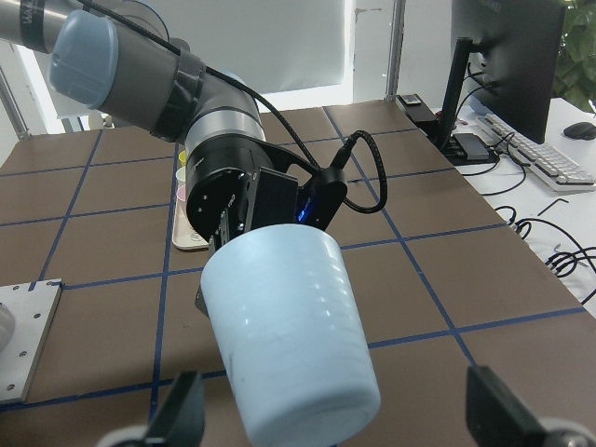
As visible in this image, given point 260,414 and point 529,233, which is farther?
point 529,233

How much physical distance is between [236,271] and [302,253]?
3.2cm

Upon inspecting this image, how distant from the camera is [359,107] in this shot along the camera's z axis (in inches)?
56.06

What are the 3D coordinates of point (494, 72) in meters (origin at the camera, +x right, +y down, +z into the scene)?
(0.496, -0.386, 1.116)

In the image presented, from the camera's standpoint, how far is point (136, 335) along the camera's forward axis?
717mm

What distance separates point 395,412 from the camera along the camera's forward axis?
59.8cm

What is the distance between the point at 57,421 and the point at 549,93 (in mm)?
1085

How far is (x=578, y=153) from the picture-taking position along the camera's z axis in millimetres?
1270

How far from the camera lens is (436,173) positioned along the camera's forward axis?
1.088 m

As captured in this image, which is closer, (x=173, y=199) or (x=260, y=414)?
(x=260, y=414)

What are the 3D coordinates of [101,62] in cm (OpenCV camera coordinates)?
(-16.0, -12.5, 34.1)

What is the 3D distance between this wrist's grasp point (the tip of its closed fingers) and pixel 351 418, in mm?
32

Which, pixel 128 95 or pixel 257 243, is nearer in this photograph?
pixel 257 243

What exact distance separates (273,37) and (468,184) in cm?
106.6

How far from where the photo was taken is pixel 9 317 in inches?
27.94

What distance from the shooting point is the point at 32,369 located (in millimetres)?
659

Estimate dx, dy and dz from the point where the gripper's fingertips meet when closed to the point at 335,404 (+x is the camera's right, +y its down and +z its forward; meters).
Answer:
(0.002, 0.012, 0.010)

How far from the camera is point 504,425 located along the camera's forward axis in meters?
0.118

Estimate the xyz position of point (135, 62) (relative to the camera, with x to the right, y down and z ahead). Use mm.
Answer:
(-138, -130, 354)

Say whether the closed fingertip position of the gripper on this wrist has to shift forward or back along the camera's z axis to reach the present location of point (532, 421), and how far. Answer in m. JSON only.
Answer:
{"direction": "back", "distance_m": 0.048}

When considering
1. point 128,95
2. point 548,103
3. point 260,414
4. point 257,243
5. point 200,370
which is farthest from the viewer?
point 548,103

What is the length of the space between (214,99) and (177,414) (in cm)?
31.7

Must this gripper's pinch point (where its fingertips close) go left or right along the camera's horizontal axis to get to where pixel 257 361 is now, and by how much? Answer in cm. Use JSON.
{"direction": "left", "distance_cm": 2.9}

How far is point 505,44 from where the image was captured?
1.031m

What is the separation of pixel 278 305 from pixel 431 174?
0.972 meters

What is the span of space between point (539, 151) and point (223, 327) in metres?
1.290

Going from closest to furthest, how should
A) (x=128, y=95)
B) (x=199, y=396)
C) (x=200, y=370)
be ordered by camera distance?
(x=199, y=396), (x=128, y=95), (x=200, y=370)
